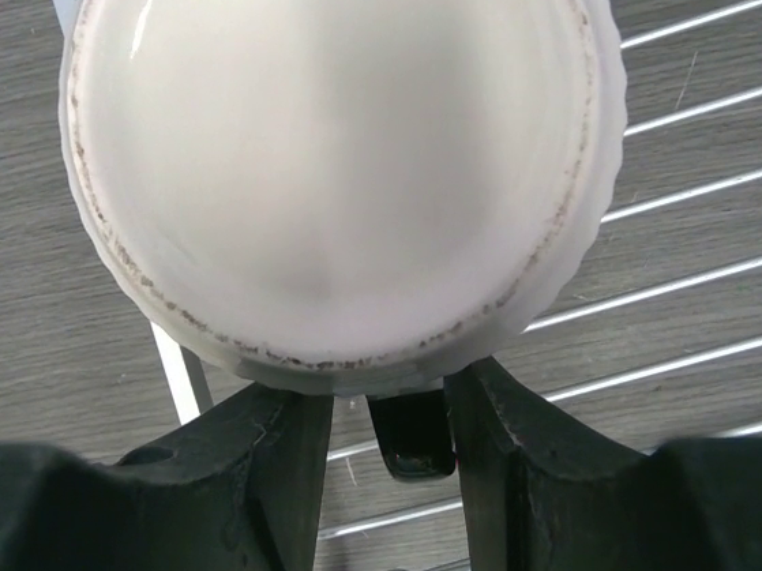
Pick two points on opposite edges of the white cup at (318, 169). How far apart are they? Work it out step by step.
True span ≈ 8.7 cm
Edge pixels: (67, 169), (618, 169)
Apparent span = 618 - 67 = 551 px
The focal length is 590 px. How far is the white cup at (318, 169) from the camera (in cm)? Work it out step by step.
Depth = focal length * true span / apparent span = 590 * 8.7 / 551 = 9.3 cm
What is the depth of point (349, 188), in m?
0.092
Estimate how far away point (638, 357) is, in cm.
21.7
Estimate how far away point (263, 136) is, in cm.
9.4
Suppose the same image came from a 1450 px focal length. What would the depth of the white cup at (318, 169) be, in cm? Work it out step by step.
Depth = focal length * true span / apparent span = 1450 * 8.7 / 551 = 22.9 cm
